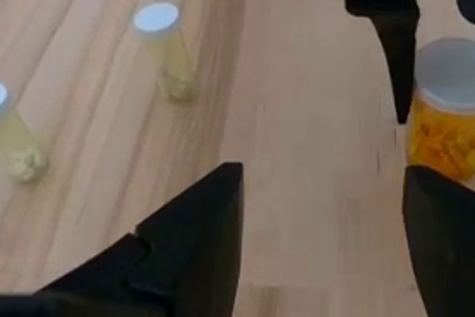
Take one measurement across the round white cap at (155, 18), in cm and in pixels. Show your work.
Real size ≈ 2.6 cm
Edge pixels: (134, 18), (179, 18)
Apparent size = 179 - 134 = 45 px
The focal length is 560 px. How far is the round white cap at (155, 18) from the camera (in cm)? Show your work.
Distance = focal length × real size / apparent size = 560 × 2.6 / 45 = 32.4 cm
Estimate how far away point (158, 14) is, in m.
0.322
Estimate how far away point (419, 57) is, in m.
0.270
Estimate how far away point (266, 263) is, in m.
0.275
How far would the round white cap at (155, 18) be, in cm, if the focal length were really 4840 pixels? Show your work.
Distance = focal length × real size / apparent size = 4840 × 2.6 / 45 = 279.6 cm
